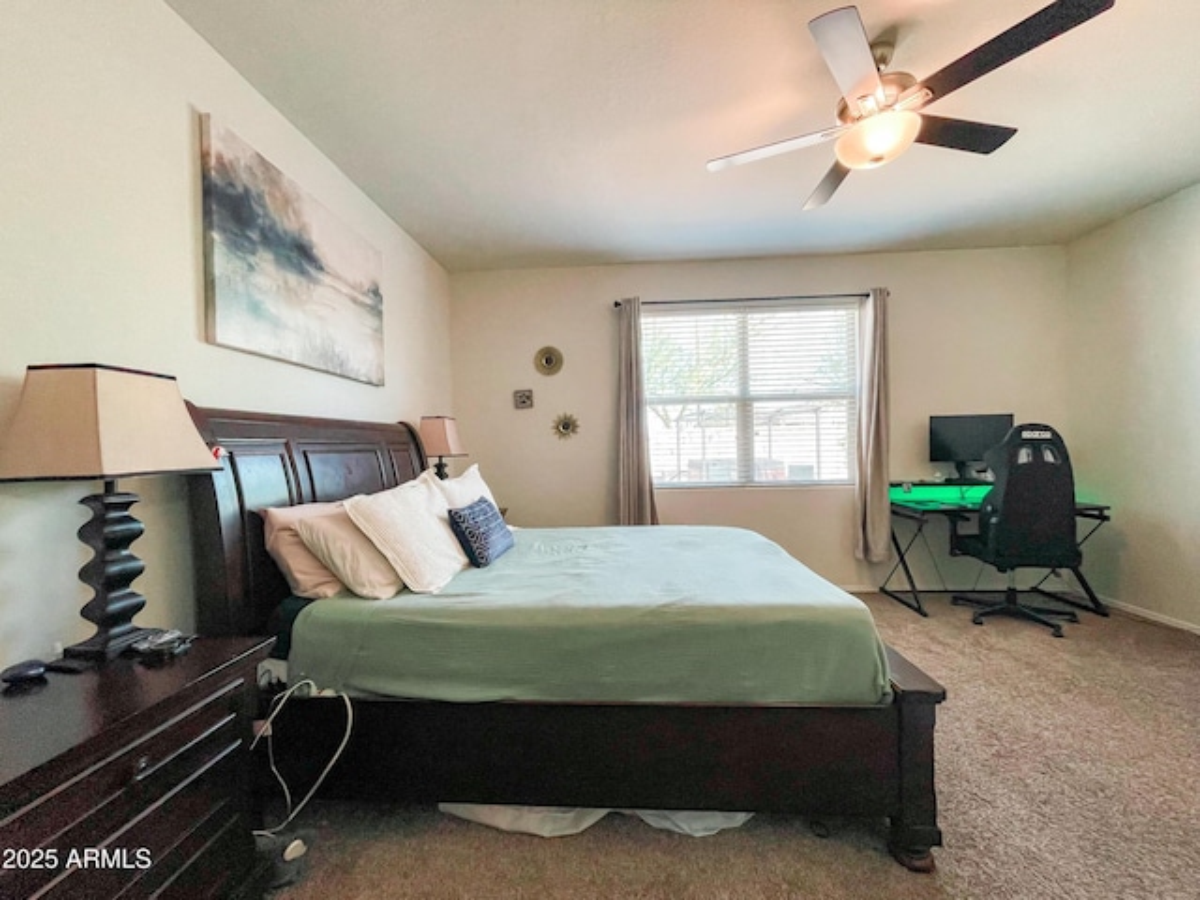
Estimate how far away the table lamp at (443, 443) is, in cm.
307.2
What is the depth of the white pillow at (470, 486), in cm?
238.2
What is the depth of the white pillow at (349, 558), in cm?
161.4
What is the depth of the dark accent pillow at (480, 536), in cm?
210.2
